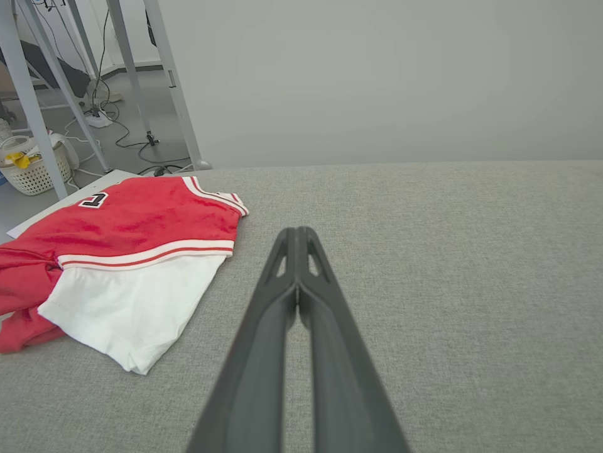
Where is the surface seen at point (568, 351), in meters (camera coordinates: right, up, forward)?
(0.179, -0.084, 0.208)

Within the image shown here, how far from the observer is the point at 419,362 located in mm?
210

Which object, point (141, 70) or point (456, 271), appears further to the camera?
point (141, 70)

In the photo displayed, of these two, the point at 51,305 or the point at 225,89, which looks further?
the point at 225,89

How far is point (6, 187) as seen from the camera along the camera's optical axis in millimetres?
1084

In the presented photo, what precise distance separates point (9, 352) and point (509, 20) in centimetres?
74.6

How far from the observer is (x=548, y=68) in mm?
508

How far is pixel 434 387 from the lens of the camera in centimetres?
19.8

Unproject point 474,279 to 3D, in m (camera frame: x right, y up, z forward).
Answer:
(0.140, -0.043, 0.255)

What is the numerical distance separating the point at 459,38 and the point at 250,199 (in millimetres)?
438

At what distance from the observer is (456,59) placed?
51.2 centimetres

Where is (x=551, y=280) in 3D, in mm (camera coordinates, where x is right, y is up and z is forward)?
(200, -44, 250)

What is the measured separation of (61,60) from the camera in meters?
1.564

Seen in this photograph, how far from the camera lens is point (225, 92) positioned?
1.916ft

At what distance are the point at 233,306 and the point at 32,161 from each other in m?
1.153

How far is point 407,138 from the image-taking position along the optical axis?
0.612 metres

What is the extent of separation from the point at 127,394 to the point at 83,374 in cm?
4.3

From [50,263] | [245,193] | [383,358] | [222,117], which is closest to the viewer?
[383,358]

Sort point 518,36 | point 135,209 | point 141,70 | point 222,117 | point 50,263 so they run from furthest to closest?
1. point 141,70
2. point 222,117
3. point 518,36
4. point 135,209
5. point 50,263

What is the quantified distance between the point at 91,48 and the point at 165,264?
2.384 m

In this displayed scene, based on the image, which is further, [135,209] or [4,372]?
[135,209]

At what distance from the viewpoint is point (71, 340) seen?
0.235 m

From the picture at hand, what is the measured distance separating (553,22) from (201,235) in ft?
2.009
